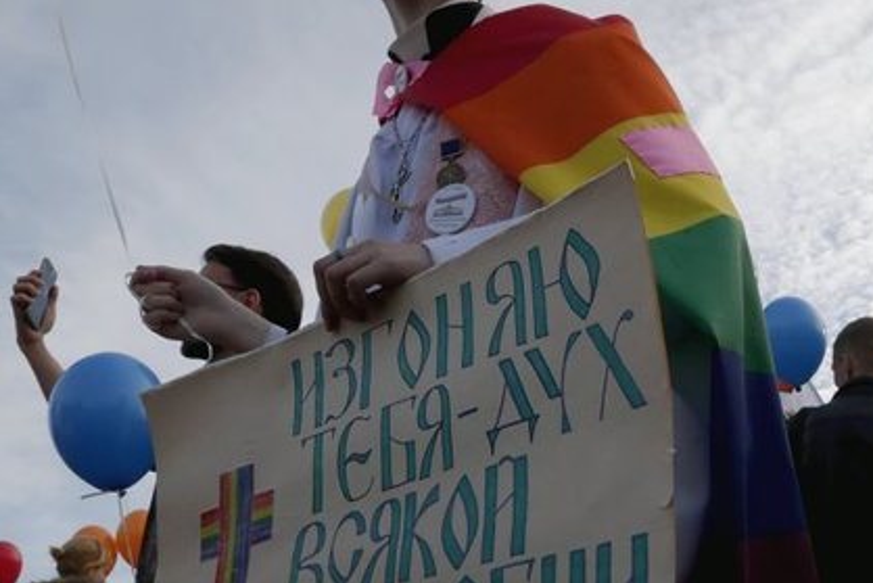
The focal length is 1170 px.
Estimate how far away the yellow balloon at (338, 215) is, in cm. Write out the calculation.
Edges: (339, 189), (331, 251)
Physical size: about 32.5 cm
Size in pixels = sqrt((339 - 331)^2 + (251 - 189)^2) = 63 px
Distance = focal length * physical size / size in pixels = 1170 * 32.5 / 63 = 603.6 cm
